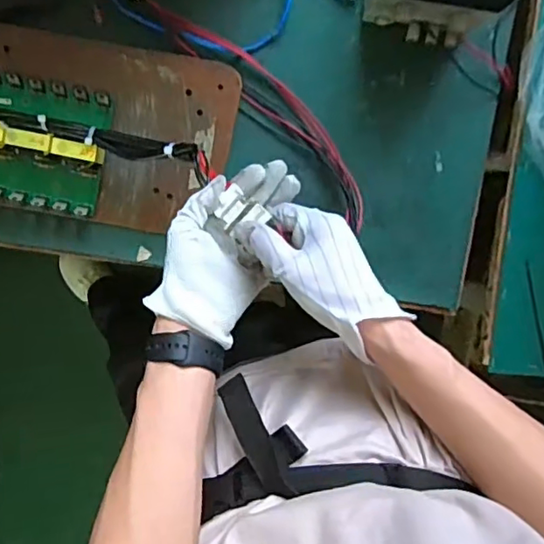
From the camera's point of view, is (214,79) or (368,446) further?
(214,79)

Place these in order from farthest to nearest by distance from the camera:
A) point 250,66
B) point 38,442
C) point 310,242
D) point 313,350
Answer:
point 38,442, point 250,66, point 313,350, point 310,242

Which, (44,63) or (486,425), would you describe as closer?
(486,425)

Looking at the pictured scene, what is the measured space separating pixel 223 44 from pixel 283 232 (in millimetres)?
255

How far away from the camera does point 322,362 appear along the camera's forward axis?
538mm

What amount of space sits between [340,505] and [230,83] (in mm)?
432

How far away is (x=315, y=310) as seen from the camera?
436mm

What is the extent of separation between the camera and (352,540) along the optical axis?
0.345 m

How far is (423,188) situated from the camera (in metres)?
0.646

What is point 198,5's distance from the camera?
61.7 centimetres

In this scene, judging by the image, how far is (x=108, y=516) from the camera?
38.2 centimetres

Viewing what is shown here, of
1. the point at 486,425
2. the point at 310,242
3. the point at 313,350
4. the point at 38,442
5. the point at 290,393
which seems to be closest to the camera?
the point at 486,425

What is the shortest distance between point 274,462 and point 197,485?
0.058 metres

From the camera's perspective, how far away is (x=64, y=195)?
602 millimetres

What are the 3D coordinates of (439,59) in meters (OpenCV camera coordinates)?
(0.166, -0.218, 0.630)

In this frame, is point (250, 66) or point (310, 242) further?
point (250, 66)

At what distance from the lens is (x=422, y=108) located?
0.640m

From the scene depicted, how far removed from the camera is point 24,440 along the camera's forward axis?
4.703 ft

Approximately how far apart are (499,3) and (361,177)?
0.204 metres

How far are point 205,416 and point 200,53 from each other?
1.244ft

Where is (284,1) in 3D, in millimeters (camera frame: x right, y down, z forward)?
(9, -282, 617)

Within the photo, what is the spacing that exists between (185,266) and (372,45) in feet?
1.089

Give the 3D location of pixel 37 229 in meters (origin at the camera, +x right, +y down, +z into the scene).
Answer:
(-0.262, -0.047, 0.614)
